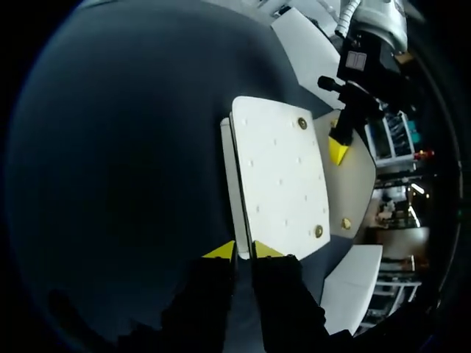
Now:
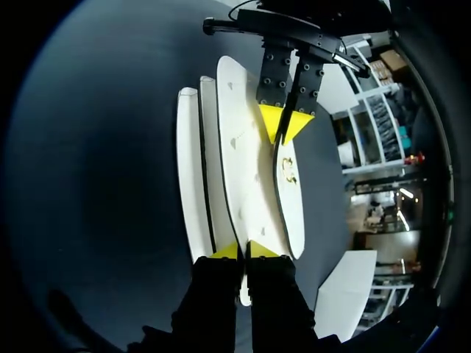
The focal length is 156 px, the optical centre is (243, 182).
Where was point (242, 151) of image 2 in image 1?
[253, 161]
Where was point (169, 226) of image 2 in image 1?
[196, 219]
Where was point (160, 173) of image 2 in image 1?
[187, 178]
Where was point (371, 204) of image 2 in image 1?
[382, 199]
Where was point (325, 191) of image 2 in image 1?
hidden
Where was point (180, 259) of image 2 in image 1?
[204, 246]
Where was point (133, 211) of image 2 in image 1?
[166, 209]
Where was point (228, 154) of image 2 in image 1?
[243, 165]
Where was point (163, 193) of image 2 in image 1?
[190, 193]
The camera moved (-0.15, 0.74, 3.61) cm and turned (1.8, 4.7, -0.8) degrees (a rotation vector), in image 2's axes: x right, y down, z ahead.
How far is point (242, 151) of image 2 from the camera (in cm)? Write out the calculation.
Match in image 1: (253, 161)
Lens distortion: small
Corrected for the turn = (253, 161) rotated by (-1.8, -4.7, 0.8) degrees = (240, 166)
Parallax in y = 166 - 151 = 15 px
Pixels from centre = 166 - 182 = -16 px
Depth = (focal length × move down - pixels from centre × move ahead) / parallax = (156 × 0.74 - (-16) × 3.61) / 15 = (115.44 - (-57.76)) / 15 = 173.2 / 15 = 11.5 cm
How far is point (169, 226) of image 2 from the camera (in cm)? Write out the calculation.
Match in image 1: (196, 219)
Lens distortion: too large to triangulate
Depth by eye ≈ 12.7 cm
